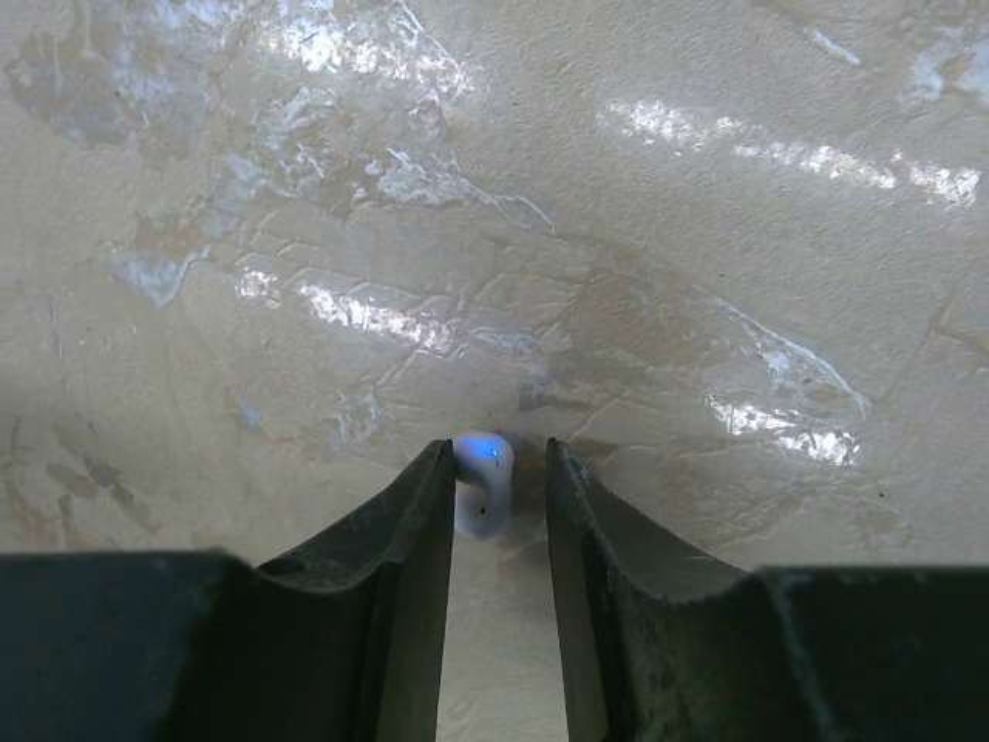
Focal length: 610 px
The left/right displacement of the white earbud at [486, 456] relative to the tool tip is 0.4 cm left.
